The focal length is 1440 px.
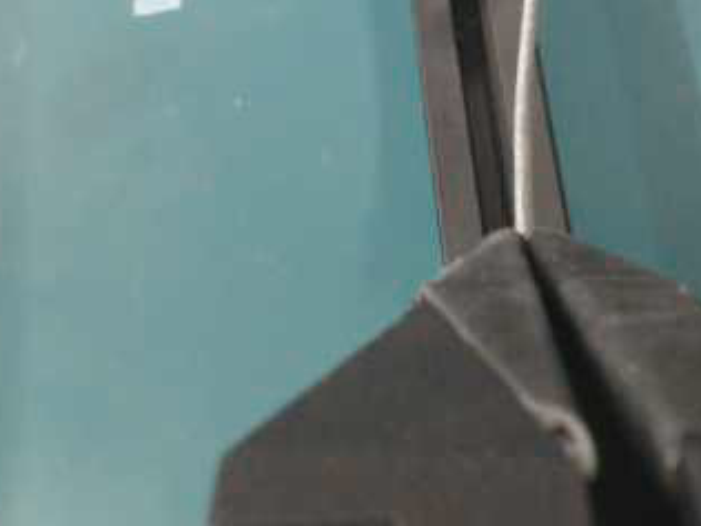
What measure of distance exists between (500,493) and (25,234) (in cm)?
21.9

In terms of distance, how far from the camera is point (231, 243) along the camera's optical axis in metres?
0.27

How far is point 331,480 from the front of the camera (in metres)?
0.08

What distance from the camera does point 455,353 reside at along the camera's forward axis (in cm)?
10.9

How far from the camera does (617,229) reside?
0.26 meters

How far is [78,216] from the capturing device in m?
0.29

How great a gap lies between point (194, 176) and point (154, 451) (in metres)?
0.06

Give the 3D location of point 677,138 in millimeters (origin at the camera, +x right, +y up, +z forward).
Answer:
(60, 23, 261)

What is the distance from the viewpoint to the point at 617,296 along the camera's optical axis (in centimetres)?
12.2

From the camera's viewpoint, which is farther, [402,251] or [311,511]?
[402,251]

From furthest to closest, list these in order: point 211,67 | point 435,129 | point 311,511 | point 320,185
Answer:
point 211,67, point 320,185, point 435,129, point 311,511

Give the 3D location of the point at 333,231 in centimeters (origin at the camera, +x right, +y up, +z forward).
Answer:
(-0.3, 0.6, 27.0)

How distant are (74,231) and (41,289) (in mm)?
13

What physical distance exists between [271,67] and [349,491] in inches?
8.56

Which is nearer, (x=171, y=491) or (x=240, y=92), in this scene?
(x=171, y=491)

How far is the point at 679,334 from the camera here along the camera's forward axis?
10.8 centimetres

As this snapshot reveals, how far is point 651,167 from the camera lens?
0.26m

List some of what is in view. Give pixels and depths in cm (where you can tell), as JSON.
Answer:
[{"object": "thin silver-grey wire", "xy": [526, 109]}, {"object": "black rail", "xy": [460, 120], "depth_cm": 22.8}]
